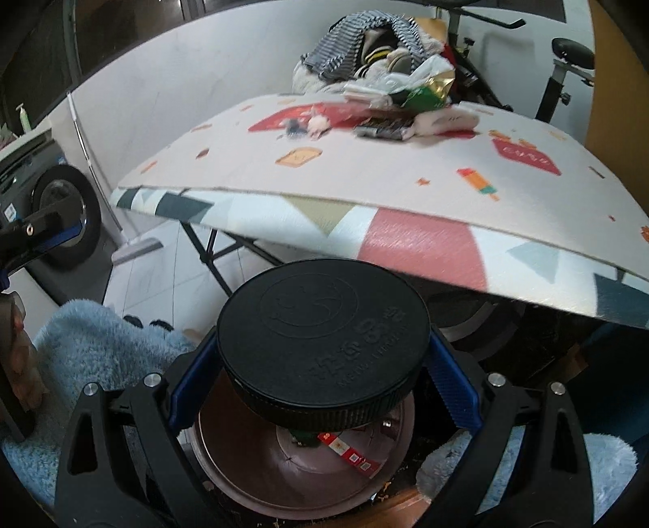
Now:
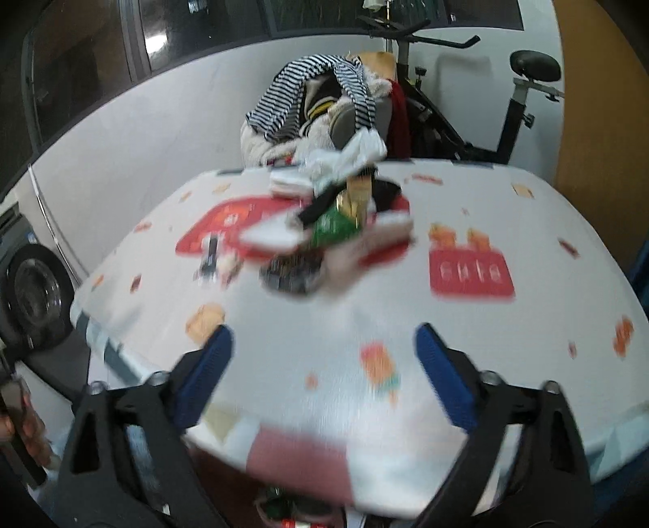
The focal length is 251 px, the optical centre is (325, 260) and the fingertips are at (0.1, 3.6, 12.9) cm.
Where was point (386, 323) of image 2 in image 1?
[472, 162]
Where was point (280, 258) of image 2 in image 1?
[373, 120]
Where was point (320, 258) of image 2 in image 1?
[410, 121]
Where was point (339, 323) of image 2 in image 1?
[435, 157]
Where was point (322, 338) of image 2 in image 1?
[423, 162]
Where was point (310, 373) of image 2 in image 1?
[420, 178]
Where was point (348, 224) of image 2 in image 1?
[436, 97]
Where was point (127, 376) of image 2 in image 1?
[193, 209]
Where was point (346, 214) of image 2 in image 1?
[433, 91]
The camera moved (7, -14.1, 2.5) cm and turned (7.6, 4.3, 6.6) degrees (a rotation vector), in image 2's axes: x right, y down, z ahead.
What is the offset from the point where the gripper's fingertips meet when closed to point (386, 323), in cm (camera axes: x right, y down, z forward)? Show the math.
In image 1: (472, 162)
Lens distortion: too large to triangulate
Depth by eye ≈ 20.7 cm
Right of the camera ≈ 5.3 cm
Down from the camera ≈ 5.4 cm
Offset = (right, down, depth) - fingertips = (5.3, 5.4, 20.7) - (0.1, 3.6, 12.9) = (5.2, 1.8, 7.8) cm
If I closed now, would that point be between the fingertips? no
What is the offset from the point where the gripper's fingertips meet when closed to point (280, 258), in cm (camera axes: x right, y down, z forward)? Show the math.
In image 1: (373, 120)
Lens distortion: too large to triangulate
Depth by eye ≈ 28.0 cm
Right of the camera = (x - centre x) × depth / focal length = (280 - 325) × 28.0 / 251 = -5.0 cm
Down from the camera = (y - centre y) × depth / focal length = (258 - 260) × 28.0 / 251 = -0.2 cm
Offset = (right, down, depth) - fingertips = (-5.0, -0.2, 28.0) - (0.1, 3.6, 12.9) = (-5.1, -3.8, 15.1) cm
If I closed now, would that point be between the fingertips? no
